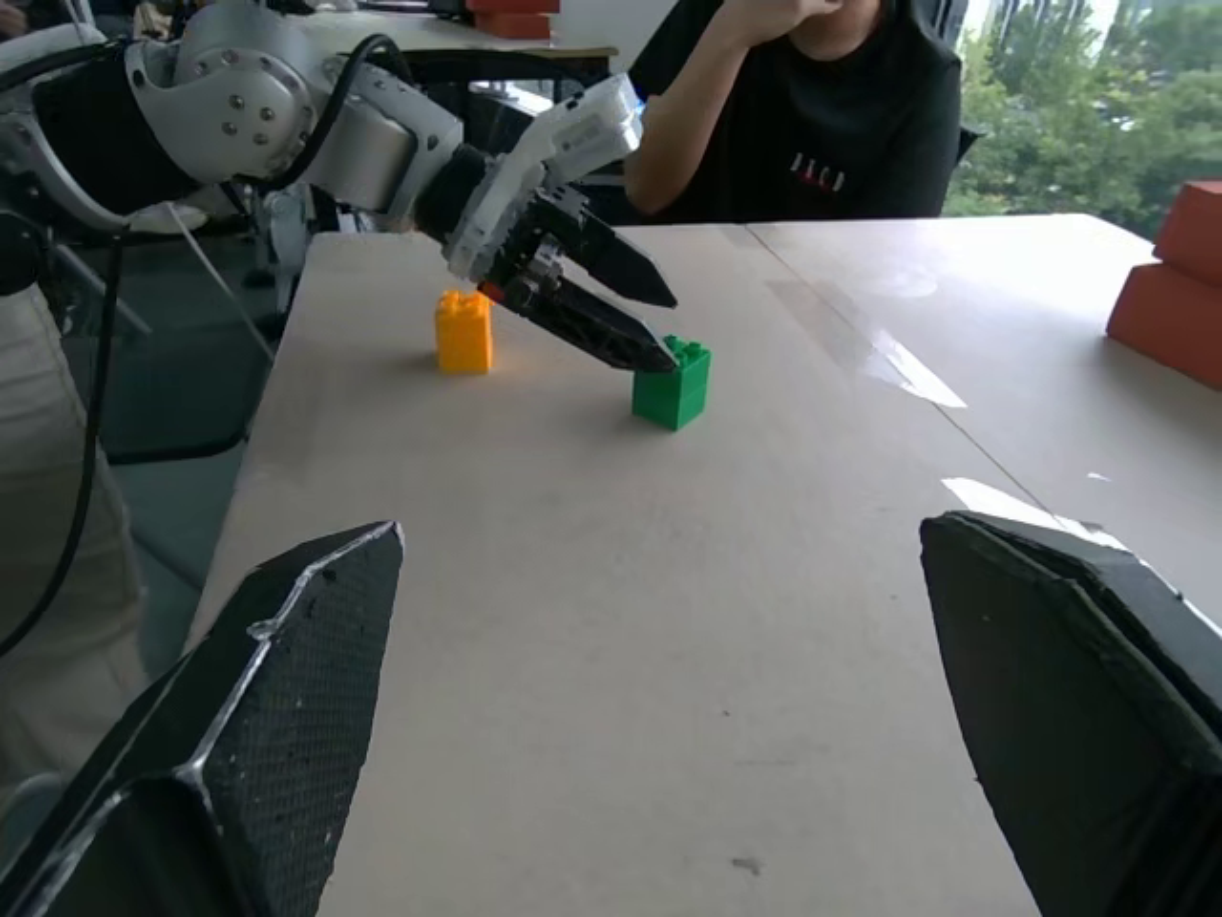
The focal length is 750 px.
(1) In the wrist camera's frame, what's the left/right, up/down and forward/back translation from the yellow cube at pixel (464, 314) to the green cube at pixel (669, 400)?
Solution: Right: 0.116 metres / down: 0.054 metres / back: 0.039 metres.
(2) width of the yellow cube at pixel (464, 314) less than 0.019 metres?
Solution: No.
